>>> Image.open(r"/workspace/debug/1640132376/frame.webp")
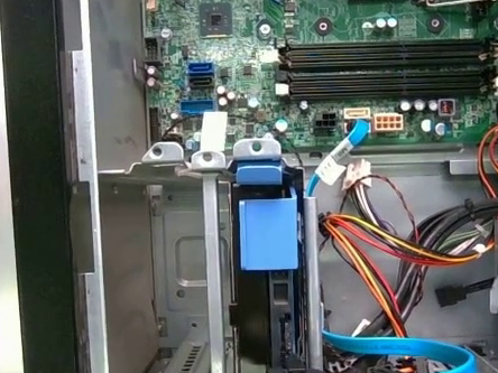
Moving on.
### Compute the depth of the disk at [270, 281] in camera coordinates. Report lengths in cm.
16.7 cm.

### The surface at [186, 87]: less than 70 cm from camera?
Yes.

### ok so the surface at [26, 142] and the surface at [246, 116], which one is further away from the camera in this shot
The surface at [246, 116].

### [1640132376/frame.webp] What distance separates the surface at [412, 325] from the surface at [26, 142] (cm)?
27.7 cm.

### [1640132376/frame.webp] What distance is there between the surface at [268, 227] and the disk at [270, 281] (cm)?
2.1 cm.

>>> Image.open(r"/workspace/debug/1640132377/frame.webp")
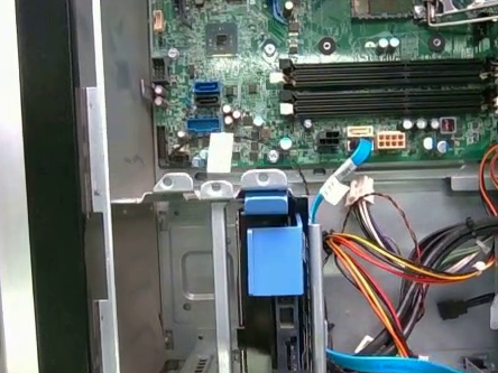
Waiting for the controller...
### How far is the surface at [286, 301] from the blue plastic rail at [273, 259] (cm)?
1.9 cm.

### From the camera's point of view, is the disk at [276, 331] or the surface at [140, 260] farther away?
The surface at [140, 260].

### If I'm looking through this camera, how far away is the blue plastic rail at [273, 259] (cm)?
16.7 cm.

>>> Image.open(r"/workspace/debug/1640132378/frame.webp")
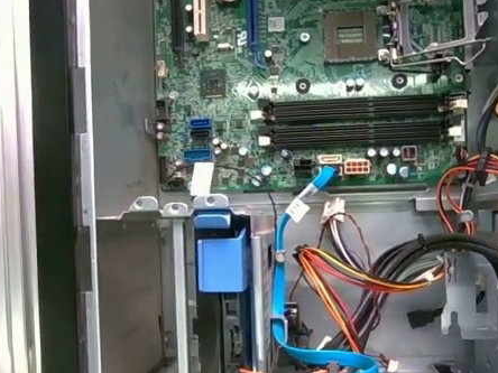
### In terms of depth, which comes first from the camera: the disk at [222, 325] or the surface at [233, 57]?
The disk at [222, 325].

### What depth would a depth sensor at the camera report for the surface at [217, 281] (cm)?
21.5 cm.

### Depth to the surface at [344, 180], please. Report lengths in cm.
34.8 cm.

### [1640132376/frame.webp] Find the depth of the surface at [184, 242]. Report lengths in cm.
32.0 cm.

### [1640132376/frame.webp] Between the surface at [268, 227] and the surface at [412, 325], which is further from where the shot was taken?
The surface at [412, 325].

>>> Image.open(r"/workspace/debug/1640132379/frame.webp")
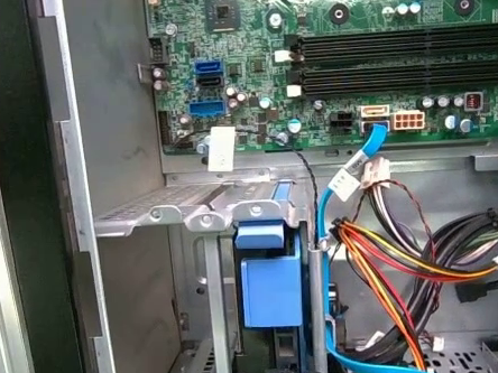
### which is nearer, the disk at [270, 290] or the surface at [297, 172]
The disk at [270, 290].

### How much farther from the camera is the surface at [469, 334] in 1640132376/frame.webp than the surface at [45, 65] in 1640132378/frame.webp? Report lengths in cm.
9.1 cm.

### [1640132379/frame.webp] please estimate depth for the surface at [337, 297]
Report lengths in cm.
30.6 cm.

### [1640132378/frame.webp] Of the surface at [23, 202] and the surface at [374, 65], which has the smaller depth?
The surface at [374, 65].

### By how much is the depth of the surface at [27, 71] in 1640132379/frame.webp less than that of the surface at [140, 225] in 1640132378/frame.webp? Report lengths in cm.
19.5 cm.

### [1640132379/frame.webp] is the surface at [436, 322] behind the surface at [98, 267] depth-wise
Yes.

